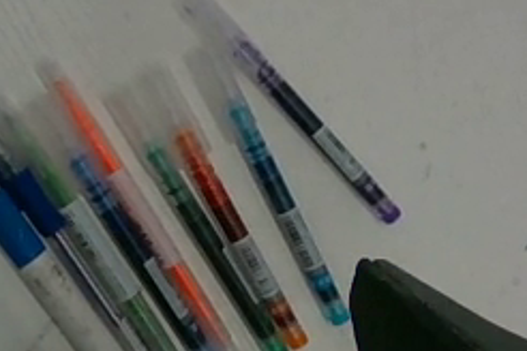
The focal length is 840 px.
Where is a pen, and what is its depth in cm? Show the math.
Pixel: (215, 75)
Edge pixels: (200, 50), (347, 320)
Apparent size = √((347 - 200)² + (320 - 50)²) = 307 px
True size ≈ 14.2 cm
Depth = focal length · true size / apparent size = 840 · 14.2 / 307 = 38.9 cm
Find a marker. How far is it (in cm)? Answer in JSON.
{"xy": [204, 11], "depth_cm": 37.4}
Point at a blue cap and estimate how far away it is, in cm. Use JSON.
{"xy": [1, 215], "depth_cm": 34.3}
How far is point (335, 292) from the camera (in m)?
0.383
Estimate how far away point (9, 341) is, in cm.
35.3
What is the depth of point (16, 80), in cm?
35.3
